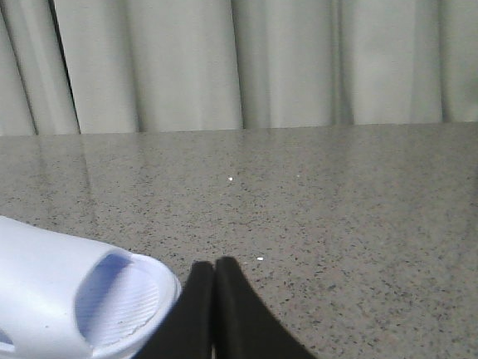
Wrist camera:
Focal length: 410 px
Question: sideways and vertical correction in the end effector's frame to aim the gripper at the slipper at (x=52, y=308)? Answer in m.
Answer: left: 0.078 metres; down: 0.057 metres

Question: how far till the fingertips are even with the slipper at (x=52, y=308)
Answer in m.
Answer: 0.066 metres

